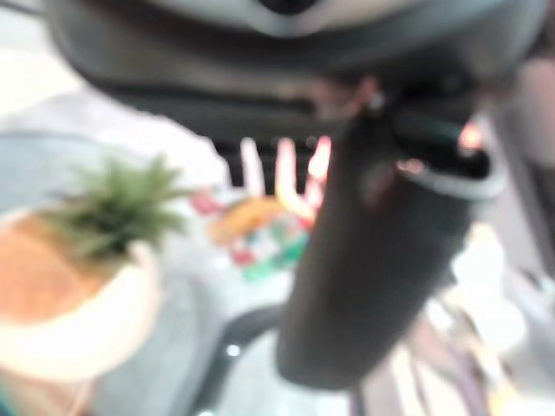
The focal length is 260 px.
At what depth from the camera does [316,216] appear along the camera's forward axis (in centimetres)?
7.7

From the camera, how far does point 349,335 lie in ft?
0.260

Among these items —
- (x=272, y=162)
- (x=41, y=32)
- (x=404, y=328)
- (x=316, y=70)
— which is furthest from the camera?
(x=41, y=32)

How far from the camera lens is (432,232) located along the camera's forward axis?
5.4 cm

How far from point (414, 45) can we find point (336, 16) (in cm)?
1.4

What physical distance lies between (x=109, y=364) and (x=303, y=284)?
0.259 metres

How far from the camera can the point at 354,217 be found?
6.3 centimetres

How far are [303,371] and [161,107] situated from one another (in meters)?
0.094

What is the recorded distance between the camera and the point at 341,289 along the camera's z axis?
7.3 centimetres

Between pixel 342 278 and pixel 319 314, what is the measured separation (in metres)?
0.017

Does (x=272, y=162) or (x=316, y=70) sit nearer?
(x=316, y=70)

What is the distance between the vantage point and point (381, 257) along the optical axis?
2.49 inches

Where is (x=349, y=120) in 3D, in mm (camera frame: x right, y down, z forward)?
(14, -23, 61)

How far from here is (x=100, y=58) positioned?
0.046 m

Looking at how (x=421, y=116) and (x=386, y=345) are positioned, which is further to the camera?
(x=386, y=345)

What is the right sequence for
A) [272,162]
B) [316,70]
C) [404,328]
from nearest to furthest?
[316,70], [404,328], [272,162]

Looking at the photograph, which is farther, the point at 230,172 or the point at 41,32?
the point at 41,32

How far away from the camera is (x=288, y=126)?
6.5 centimetres

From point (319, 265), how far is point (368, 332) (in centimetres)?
2.4

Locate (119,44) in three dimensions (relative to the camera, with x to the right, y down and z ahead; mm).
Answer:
(-28, -29, 44)

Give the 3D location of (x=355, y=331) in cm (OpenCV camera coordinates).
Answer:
(1.9, 3.3, 7.8)

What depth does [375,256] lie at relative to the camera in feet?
0.210
